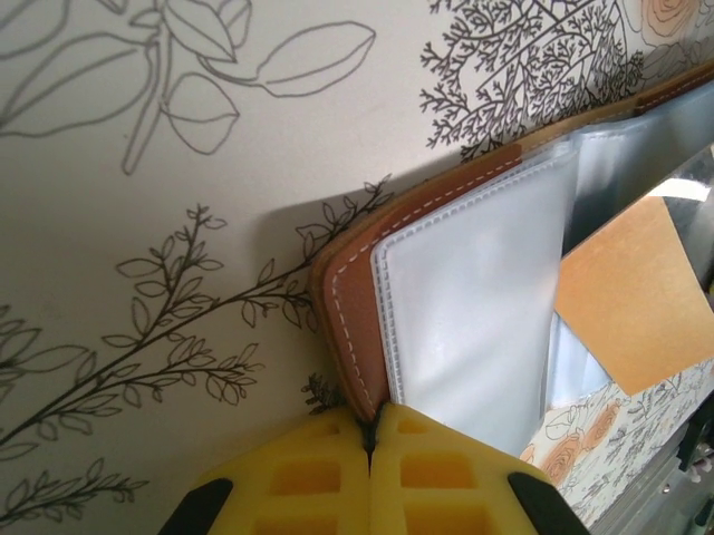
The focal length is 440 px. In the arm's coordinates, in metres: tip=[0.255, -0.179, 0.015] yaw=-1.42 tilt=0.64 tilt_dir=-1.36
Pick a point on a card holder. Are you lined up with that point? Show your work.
Card holder: pixel (346, 301)
Where the gripper would land if it went straight down: (357, 415)
Gap right in the picture ≈ -0.008 m
Gap up in the picture ≈ 0.036 m
Picture right, in the arm's axes = (cos(yaw), sin(yaw)) = (cos(-1.42), sin(-1.42)) = (0.150, -0.989)
Picture up, in the arm's axes = (-sin(yaw), cos(yaw)) = (0.989, 0.150)
Move = gap right × picture right + gap up × picture up = -0.008 × (0.150, -0.989) + 0.036 × (0.989, 0.150) = (0.034, 0.013) m
Target = tip + move = (0.255, -0.179) + (0.034, 0.013) = (0.289, -0.166) m
Distance to move = √(0.034² + 0.013²) = 0.036 m
Lined up (within 0.02 m)? 0.036 ≥ 0.02, so no
